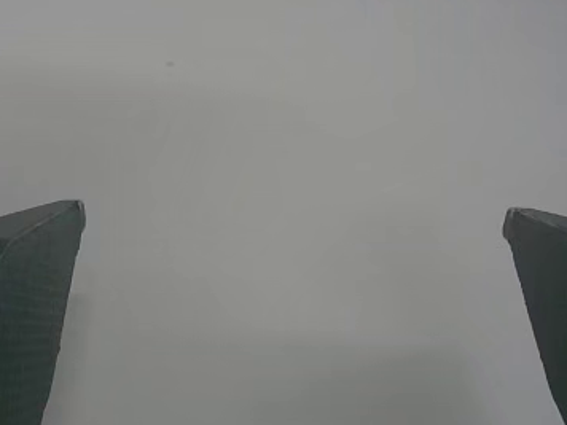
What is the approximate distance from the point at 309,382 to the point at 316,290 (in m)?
0.017

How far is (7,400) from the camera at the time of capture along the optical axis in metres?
0.069

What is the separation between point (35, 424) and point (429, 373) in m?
0.059

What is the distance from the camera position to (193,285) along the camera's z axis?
0.109 metres

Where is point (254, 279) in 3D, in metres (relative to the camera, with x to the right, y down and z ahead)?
(-0.005, 0.012, 0.113)

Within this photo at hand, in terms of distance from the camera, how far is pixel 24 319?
0.242ft

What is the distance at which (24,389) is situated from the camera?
7.4 centimetres

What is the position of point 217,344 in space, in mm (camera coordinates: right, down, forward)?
(-11, 22, 106)

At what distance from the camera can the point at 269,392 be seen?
103mm

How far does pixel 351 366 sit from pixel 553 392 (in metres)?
0.032

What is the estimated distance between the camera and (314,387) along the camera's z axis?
104mm

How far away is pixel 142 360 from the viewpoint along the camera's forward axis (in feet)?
0.327

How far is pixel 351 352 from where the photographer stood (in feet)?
0.351

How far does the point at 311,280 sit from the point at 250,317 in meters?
0.013

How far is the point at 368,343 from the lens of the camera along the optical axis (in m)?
0.108

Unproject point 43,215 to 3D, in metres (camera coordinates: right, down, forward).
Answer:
(-0.033, 0.000, 0.084)
